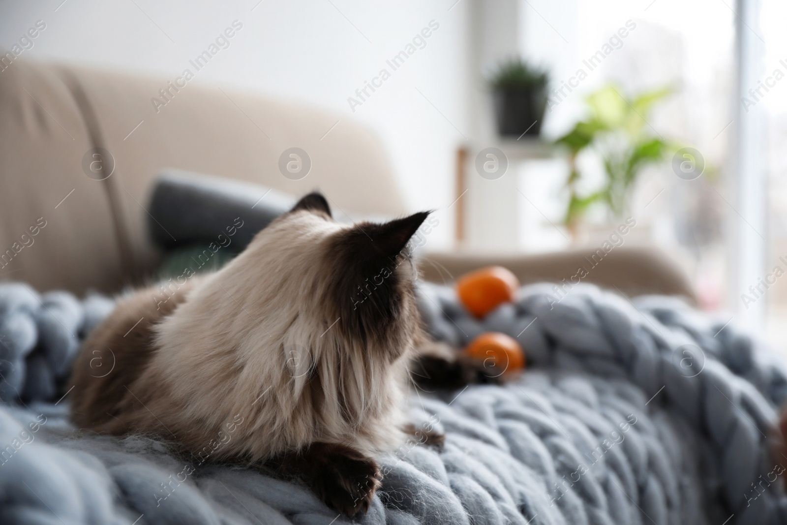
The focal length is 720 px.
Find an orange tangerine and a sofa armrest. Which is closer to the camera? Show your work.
Orange tangerine: pixel (487, 289), depth ≈ 81.7 cm
Sofa armrest: pixel (575, 270), depth ≈ 93.9 cm
Compare the depths: 81.7 < 93.9
Answer: orange tangerine
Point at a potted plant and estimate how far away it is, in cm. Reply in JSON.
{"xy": [614, 150], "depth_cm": 180.4}
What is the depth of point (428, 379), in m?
0.722
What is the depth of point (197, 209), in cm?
80.6
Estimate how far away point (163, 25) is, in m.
1.135
